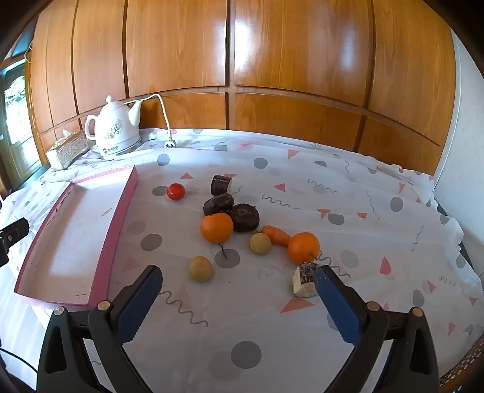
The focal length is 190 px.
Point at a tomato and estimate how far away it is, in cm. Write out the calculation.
Pixel: (176, 191)
Edges: (168, 197), (183, 185)
Size in the image = √((183 - 168)² + (197 - 185)²) = 19 px
Actual size ≈ 3.1 cm
Distance from the camera = focal length · actual size / size in the image = 190 · 3.1 / 19 = 31.0 cm
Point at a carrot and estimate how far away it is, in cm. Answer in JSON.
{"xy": [275, 235], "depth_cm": 22.9}
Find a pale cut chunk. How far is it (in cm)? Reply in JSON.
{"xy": [304, 280], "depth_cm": 16.4}
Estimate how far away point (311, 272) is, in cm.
16.8
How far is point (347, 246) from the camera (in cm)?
23.1
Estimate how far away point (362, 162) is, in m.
0.426
